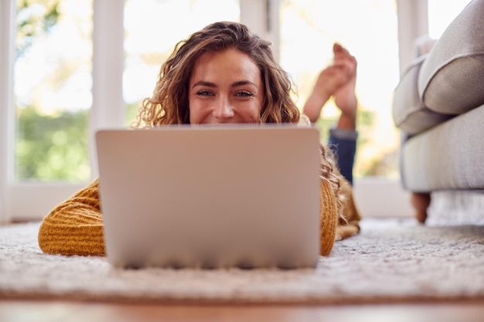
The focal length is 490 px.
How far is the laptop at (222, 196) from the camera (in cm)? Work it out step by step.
Endpoints: (99, 196), (319, 196)
Physical span ≈ 29.0 cm
Apparent span = 319 − 99 = 220 px
Depth = focal length × physical span / apparent span = 490 × 29.0 / 220 = 64.6 cm
